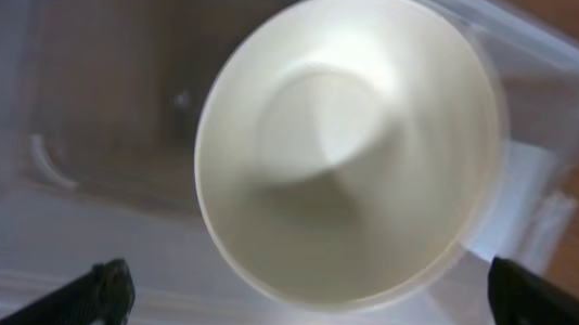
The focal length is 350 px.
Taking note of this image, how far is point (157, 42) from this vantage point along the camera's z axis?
221 millimetres

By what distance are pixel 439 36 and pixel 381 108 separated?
6.7 cm

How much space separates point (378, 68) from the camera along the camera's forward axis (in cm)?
21.3

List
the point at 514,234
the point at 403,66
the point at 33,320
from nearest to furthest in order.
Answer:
the point at 33,320, the point at 403,66, the point at 514,234

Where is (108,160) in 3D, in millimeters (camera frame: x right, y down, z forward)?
(-117, -1, 232)

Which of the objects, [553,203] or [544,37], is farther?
[553,203]

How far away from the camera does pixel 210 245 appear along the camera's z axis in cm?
26.2

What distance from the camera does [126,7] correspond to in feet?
0.696

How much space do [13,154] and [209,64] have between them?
13.1cm

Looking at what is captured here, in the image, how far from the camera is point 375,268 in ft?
0.672

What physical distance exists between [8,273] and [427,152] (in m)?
0.282

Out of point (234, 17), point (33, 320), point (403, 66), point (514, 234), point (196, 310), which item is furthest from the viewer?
point (514, 234)

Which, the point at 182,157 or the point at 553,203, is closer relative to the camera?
the point at 182,157

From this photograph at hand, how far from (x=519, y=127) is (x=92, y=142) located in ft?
1.099

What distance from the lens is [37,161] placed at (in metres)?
0.223

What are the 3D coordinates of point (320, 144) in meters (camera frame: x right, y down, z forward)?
(0.021, -0.012, 0.232)

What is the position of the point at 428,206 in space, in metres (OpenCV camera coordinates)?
(0.084, 0.027, 0.211)

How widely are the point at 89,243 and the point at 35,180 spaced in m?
0.053

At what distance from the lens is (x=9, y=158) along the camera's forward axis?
0.720ft

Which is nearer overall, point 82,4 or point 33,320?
point 33,320

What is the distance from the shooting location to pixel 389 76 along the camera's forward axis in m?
0.215

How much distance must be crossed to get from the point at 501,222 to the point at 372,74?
0.208 metres

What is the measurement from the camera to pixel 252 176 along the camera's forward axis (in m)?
0.223
